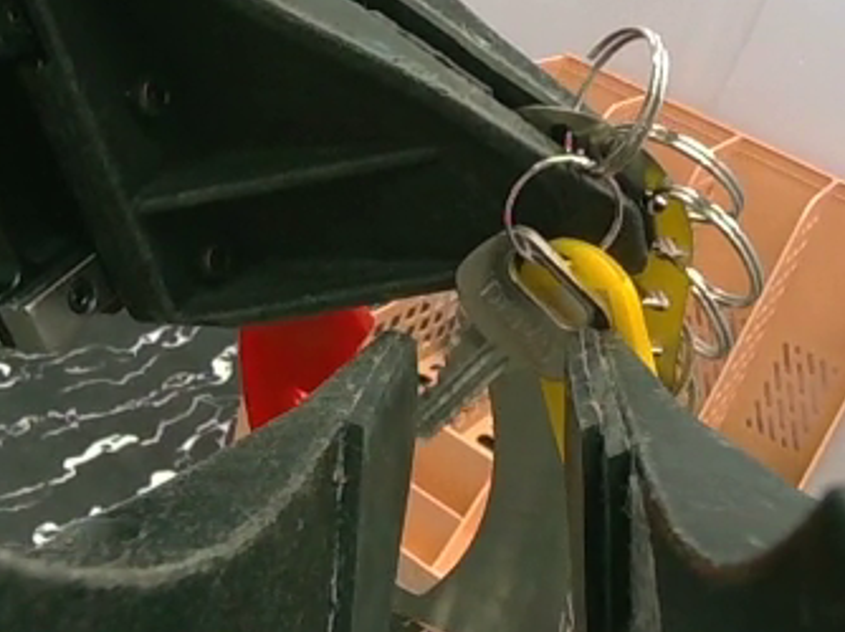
**For the yellow key @ [603, 299] to come in line with the fixed gripper, does it have to move right? Answer yes or no.**
no

**If the gripper's fingertips can go 0.7in, is the grey key @ [512, 314] too far away to reach in a straight line? Answer yes or no.**
no

